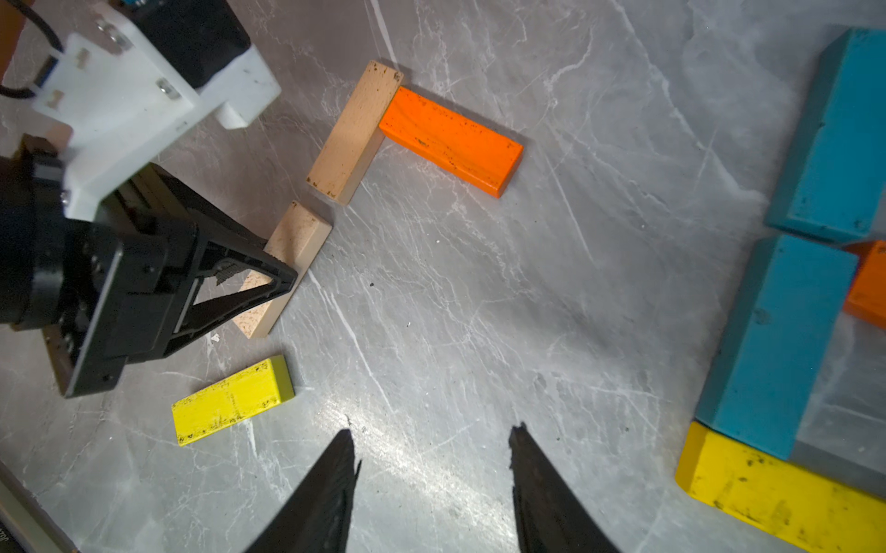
[INFO] camera depth of the orange block at (450, 141): 19.1 centimeters
[INFO] depth reading for the yellow block at (233, 399): 21.4 centimeters
[INFO] width of the yellow block at (233, 399) in scene: 3.0 centimeters
[INFO] spatial distance the orange block at (450, 141) to the yellow block at (233, 399): 21.6 centimeters
